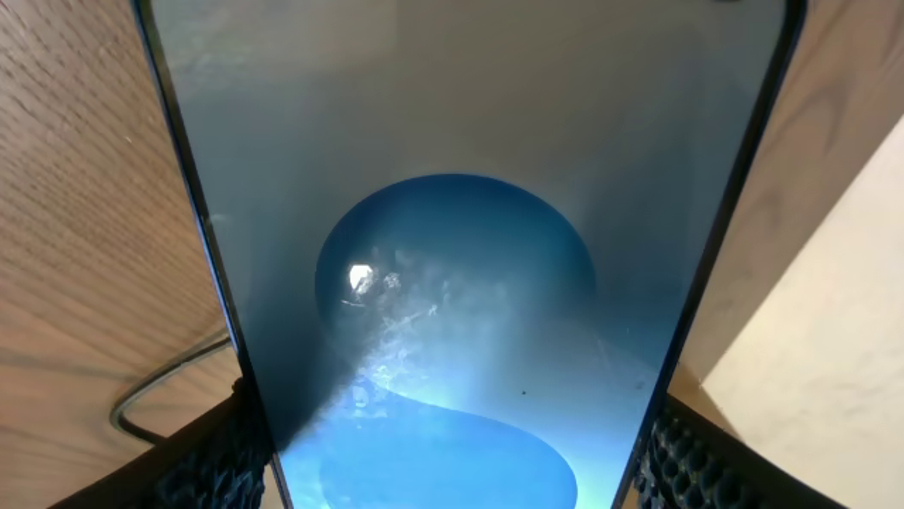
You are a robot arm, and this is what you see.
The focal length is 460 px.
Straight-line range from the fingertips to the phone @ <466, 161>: 5.6 cm.
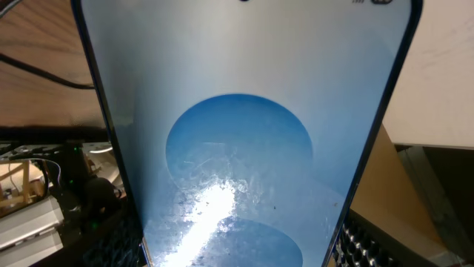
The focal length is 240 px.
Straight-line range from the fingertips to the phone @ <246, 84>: 5.6 cm.
